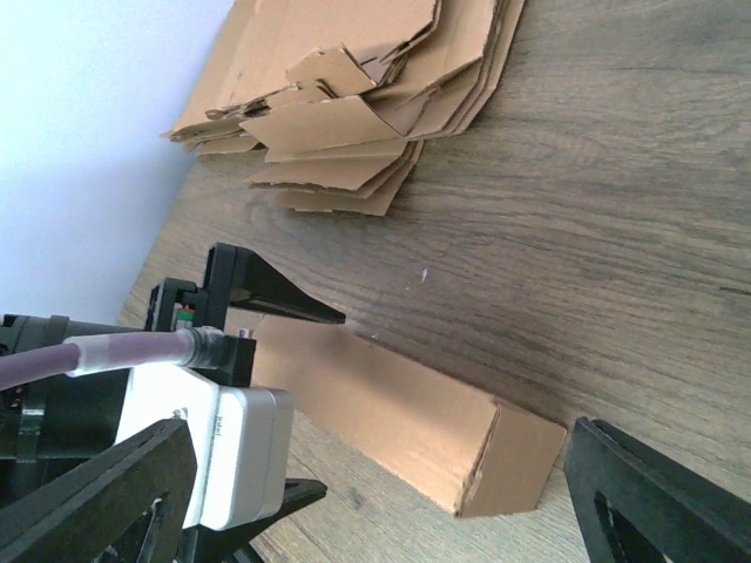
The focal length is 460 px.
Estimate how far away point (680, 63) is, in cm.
29.3
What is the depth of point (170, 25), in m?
0.702
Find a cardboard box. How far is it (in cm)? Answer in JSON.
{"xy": [478, 454], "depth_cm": 19.4}
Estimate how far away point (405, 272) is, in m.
0.375
